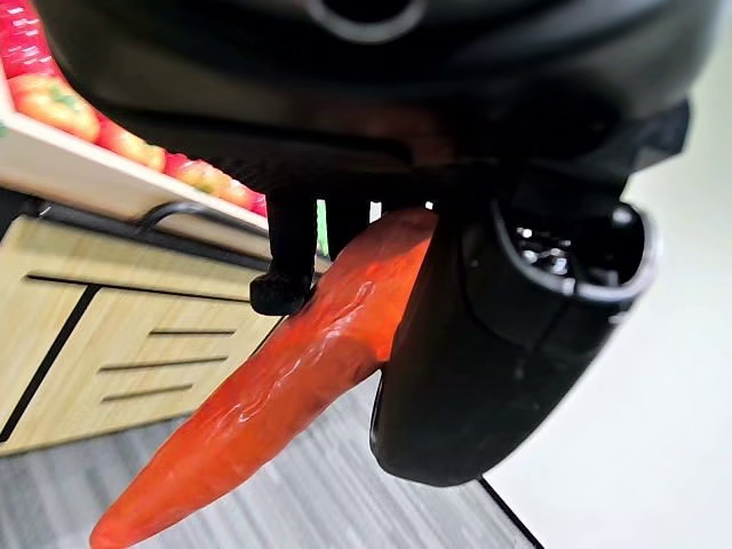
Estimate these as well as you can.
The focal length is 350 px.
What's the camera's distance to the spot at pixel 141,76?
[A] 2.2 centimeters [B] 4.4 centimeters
[B]
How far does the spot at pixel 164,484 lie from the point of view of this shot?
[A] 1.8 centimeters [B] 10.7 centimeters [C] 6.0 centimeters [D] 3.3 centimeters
[B]
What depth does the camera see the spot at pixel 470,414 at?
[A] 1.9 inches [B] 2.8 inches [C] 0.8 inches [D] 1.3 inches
[B]
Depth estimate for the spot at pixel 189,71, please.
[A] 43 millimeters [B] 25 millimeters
[A]
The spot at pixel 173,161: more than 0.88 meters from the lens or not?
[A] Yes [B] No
[B]
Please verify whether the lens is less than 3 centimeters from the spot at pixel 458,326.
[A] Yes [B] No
[B]
